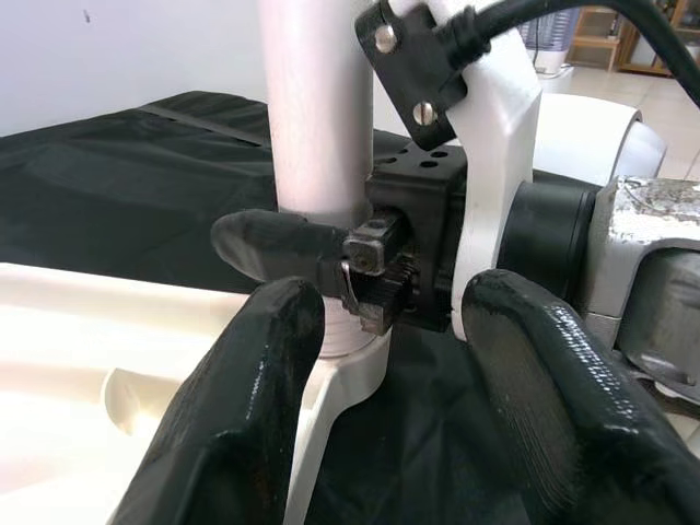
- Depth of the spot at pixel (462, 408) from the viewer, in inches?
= 7.5
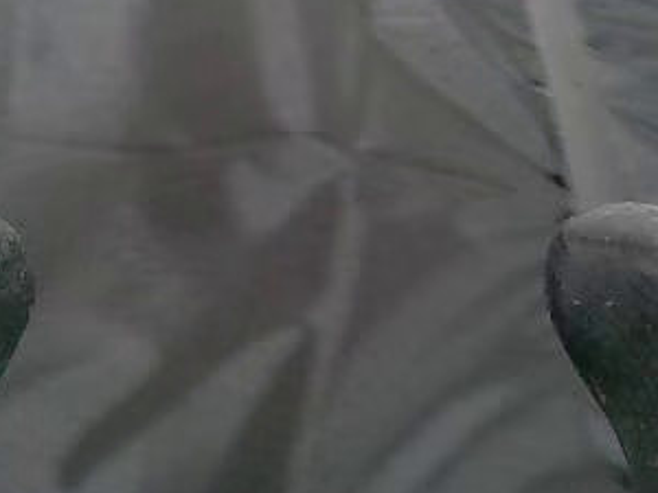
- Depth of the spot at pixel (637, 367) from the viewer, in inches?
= 3.5
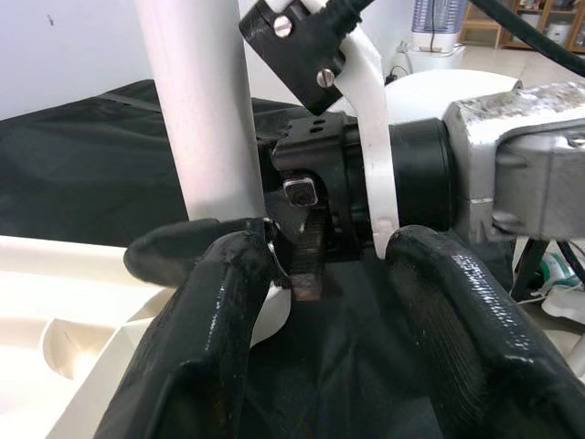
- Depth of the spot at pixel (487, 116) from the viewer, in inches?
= 4.6
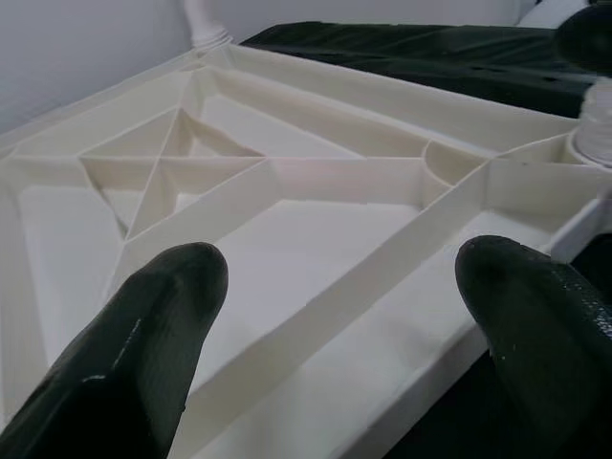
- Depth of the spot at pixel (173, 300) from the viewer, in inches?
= 2.8
